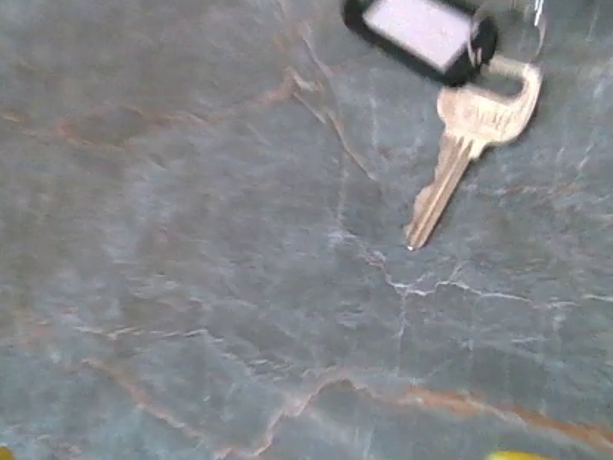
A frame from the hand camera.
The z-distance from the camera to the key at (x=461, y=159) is 157 mm.
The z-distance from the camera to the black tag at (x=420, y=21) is 164 mm.
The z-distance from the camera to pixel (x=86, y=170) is 240 mm.
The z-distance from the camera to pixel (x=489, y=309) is 151 mm.
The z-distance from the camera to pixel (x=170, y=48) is 217 mm.
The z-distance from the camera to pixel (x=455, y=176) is 157 mm.
